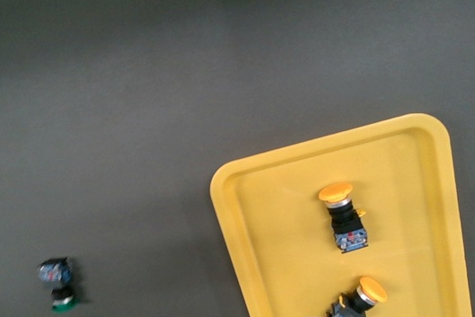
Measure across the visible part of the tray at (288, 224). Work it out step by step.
Actual size ≈ 26.4 cm
Edge pixels: (241, 289), (461, 234)
Size in pixels = √((461 − 241)² + (289 − 234)²) = 227 px
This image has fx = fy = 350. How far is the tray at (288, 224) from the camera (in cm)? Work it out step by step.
Distance = focal length × actual size ÷ size in pixels = 350 × 26.4 ÷ 227 = 40.7 cm
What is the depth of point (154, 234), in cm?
49.1
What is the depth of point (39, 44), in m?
0.436
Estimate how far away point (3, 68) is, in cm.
45.6
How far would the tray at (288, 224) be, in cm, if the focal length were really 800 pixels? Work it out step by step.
Distance = focal length × actual size ÷ size in pixels = 800 × 26.4 ÷ 227 = 93.0 cm
